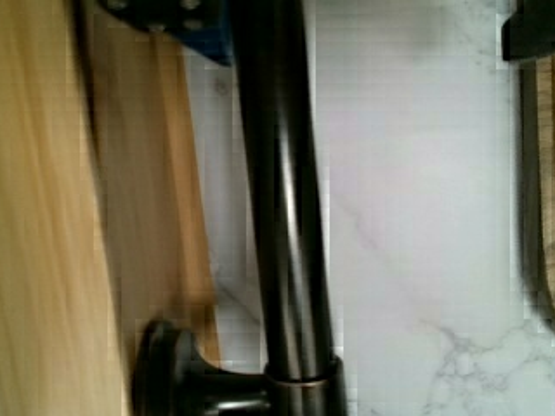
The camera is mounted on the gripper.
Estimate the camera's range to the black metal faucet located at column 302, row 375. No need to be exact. 160 mm
